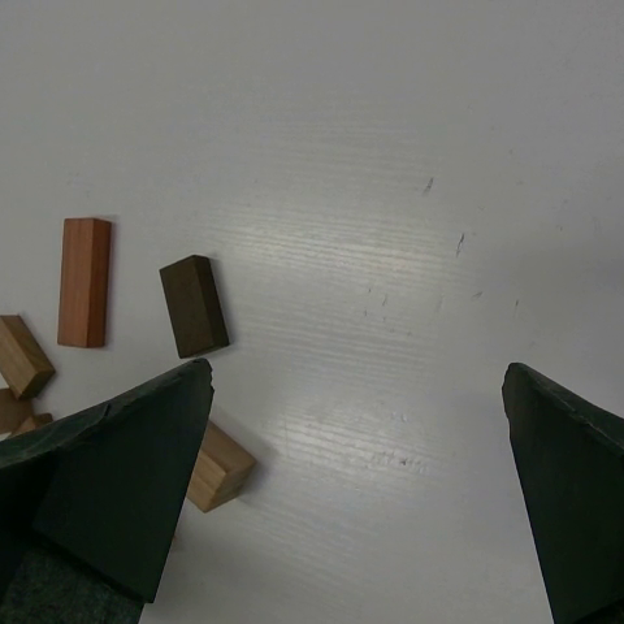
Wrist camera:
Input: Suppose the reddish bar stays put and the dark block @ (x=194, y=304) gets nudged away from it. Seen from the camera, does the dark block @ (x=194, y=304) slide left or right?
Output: right
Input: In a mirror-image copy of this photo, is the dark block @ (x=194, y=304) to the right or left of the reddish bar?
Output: left
